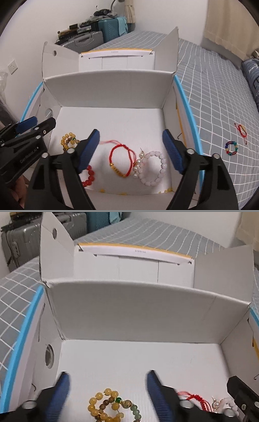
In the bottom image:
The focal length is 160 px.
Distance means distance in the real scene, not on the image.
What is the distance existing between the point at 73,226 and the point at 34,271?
487mm

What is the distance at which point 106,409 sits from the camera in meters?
0.187

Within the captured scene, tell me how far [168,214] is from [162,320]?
1.178m

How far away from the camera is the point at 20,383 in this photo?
10.0cm

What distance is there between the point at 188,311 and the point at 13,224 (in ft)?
2.649

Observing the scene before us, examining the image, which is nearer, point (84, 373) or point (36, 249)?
point (84, 373)

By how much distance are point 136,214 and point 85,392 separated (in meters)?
1.367

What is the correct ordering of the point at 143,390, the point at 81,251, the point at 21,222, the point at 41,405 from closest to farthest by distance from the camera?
the point at 41,405 < the point at 143,390 < the point at 81,251 < the point at 21,222

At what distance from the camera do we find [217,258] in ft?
1.060

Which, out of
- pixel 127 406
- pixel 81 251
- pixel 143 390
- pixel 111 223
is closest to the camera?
pixel 127 406

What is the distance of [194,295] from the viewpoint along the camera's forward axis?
8.08 inches

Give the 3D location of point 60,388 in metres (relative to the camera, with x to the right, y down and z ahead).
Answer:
(-0.042, 0.044, 0.083)

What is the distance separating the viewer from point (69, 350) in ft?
0.795

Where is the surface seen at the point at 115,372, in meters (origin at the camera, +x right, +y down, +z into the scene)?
(-0.020, 0.086, 0.230)

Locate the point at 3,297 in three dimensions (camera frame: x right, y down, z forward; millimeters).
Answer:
(-316, -63, 303)

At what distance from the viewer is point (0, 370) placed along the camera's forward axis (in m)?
0.194

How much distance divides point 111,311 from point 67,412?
15.9cm

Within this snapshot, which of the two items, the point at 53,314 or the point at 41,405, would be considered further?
the point at 53,314

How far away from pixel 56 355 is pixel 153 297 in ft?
0.551

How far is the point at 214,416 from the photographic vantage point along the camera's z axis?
0.209 feet

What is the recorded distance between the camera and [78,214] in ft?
2.353

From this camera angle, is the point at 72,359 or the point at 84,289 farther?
the point at 72,359

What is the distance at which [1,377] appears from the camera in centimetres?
18.9
